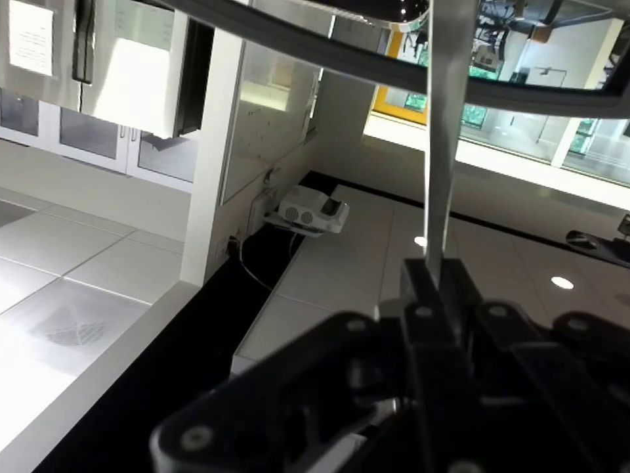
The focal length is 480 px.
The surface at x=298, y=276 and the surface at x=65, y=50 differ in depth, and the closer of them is the surface at x=65, y=50.
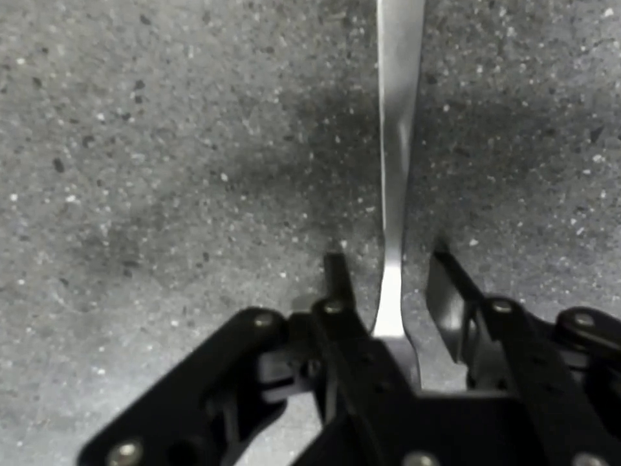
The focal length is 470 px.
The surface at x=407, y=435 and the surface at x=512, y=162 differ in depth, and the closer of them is the surface at x=407, y=435.
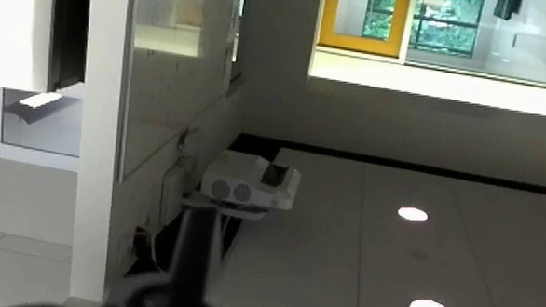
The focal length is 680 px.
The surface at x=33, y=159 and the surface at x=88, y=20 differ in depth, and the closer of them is the surface at x=88, y=20.
